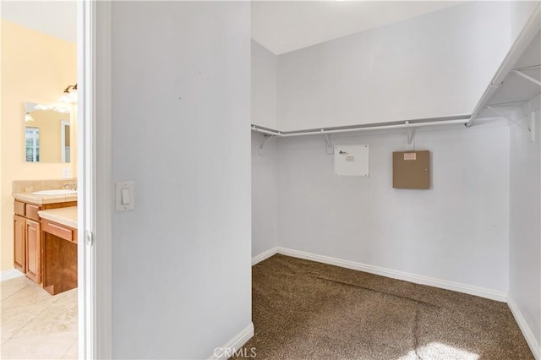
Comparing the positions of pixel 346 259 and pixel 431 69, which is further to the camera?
pixel 346 259

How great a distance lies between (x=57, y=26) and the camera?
2631 mm

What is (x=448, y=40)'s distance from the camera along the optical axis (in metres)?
2.37

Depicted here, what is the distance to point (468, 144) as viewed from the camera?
236 cm

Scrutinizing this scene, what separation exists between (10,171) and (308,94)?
3342mm

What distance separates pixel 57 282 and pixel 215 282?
183cm

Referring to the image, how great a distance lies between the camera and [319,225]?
3.21m

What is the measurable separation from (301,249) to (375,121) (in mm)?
1816

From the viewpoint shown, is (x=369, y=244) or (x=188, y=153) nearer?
(x=188, y=153)

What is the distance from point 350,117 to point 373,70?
20.8 inches

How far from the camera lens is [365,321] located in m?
1.95

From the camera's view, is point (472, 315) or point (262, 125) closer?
point (472, 315)

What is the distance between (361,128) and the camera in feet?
8.62

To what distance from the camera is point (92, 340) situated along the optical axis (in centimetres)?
101

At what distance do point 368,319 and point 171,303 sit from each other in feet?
4.94

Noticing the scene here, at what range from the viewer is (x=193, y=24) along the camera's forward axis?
4.50ft

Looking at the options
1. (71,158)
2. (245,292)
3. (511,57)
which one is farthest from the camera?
(71,158)

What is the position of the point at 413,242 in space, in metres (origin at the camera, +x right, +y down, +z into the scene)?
(1.48, 0.64, 2.63)

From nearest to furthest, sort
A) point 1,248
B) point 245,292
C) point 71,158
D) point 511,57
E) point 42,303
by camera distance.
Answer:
point 511,57, point 245,292, point 42,303, point 1,248, point 71,158

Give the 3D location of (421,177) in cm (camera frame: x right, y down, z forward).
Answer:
(148, -3, 251)

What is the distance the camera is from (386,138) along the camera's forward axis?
2764 mm

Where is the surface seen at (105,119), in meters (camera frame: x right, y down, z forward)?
(-0.66, -0.24, 1.01)

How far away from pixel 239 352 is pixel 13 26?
148 inches
